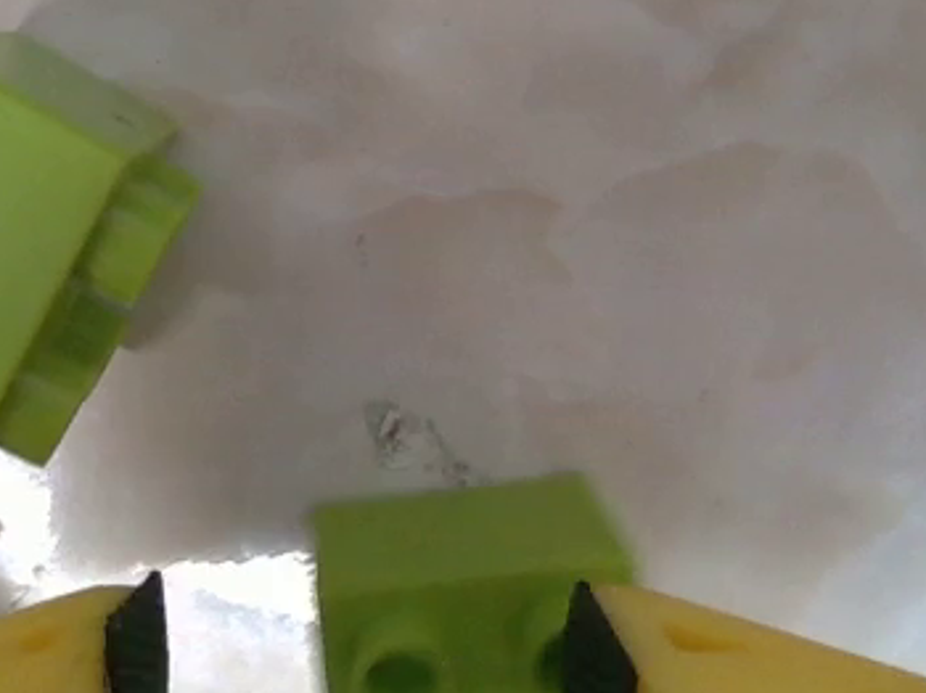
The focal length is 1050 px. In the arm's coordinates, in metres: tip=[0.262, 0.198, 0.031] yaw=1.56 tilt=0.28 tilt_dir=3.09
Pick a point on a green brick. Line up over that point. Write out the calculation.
Green brick: at (469, 644)
Going straight down, the gripper lands at: (363, 602)
Offset right in the image ≈ 0.010 m
Offset up in the image ≈ -0.004 m
Image right, in the arm's axes = (cos(yaw), sin(yaw)) = (cos(1.56), sin(1.56)) = (0.011, 1.000)
Image up, in the arm's axes = (-sin(yaw), cos(yaw)) = (-1.000, 0.011)
Move = offset right · image right + offset up · image up = 0.010 · (0.011, 1.000) + (-0.004) · (-1.000, 0.011) = (0.004, 0.010) m
Target = tip + move = (0.262, 0.198) + (0.004, 0.010) = (0.266, 0.208) m
Length of the move = √(0.004² + 0.010²) = 0.011 m
Already lined up (within 0.02 m)? 0.011 < 0.02, so yes
